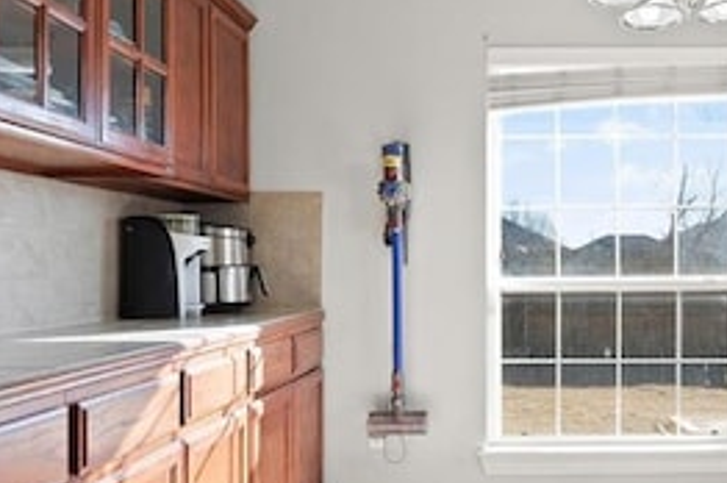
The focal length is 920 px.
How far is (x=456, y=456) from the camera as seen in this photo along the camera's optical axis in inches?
155

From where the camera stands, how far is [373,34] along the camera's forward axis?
406 cm

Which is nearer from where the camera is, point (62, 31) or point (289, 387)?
point (62, 31)

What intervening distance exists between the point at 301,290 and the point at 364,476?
2.79 feet

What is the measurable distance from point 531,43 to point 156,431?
95.8 inches

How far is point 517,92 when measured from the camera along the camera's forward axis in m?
3.96

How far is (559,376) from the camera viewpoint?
157 inches

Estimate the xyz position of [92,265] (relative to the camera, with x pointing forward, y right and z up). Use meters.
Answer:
(3.42, -0.92, -0.09)

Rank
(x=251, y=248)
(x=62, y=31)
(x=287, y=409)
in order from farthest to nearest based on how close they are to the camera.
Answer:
(x=251, y=248), (x=287, y=409), (x=62, y=31)

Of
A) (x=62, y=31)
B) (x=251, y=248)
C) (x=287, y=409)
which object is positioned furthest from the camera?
(x=251, y=248)

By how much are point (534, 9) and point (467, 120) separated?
0.56 metres

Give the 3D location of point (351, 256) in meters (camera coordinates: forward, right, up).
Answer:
(4.04, -0.04, -0.07)

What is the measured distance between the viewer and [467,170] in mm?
3960

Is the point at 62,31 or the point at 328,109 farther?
the point at 328,109

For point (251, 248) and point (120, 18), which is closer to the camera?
point (120, 18)

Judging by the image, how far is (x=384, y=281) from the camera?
4.01m

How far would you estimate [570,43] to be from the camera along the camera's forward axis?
392 cm

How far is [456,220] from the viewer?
3.96 m

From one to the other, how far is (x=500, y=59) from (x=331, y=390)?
1604 millimetres

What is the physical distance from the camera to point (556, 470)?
3.88 metres

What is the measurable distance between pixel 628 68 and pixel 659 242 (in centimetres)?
78

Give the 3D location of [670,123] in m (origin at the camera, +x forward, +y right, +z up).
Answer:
(3.93, 1.36, 0.53)

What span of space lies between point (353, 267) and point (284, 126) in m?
0.68
